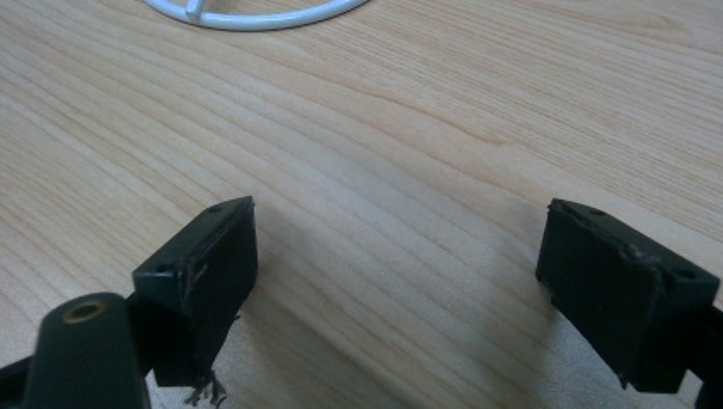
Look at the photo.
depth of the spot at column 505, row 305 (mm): 106
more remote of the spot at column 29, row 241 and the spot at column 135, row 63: spot at column 135, row 63
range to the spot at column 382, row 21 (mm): 158
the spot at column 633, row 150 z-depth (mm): 125
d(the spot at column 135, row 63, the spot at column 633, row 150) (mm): 190
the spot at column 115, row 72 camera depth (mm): 148
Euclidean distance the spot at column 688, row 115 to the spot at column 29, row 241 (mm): 224
